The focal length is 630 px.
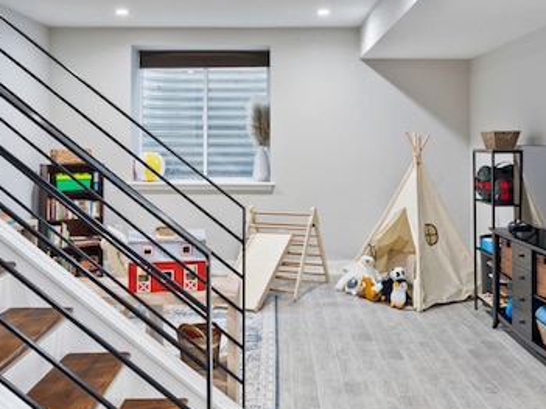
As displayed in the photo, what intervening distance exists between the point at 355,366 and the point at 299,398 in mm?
623

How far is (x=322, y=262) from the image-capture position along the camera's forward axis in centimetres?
602

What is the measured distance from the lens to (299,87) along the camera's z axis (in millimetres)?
6526

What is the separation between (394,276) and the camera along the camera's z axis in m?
5.41

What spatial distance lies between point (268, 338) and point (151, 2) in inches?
115

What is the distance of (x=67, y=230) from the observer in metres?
5.99

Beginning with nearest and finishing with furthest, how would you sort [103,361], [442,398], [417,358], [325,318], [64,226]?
[103,361]
[442,398]
[417,358]
[325,318]
[64,226]

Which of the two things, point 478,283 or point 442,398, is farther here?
point 478,283

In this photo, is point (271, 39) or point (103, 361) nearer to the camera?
point (103, 361)

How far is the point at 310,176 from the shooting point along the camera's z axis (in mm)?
6596

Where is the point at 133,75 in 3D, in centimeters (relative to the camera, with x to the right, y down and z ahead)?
(-147, -136, 661)

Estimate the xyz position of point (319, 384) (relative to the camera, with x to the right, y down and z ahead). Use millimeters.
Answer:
(265, 1011, 3623)

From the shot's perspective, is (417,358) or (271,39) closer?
(417,358)

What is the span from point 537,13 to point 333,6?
6.12ft

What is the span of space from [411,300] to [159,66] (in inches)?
142

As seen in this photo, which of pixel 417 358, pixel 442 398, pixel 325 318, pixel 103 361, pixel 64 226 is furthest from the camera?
pixel 64 226

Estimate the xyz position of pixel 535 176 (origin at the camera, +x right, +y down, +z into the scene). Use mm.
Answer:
(1921, -206, 4569)

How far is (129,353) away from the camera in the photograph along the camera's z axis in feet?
7.57

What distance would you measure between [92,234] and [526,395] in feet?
13.6

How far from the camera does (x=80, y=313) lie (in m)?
2.33

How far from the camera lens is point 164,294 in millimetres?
3049

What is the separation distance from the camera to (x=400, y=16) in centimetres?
427

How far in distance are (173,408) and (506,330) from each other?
10.0 ft
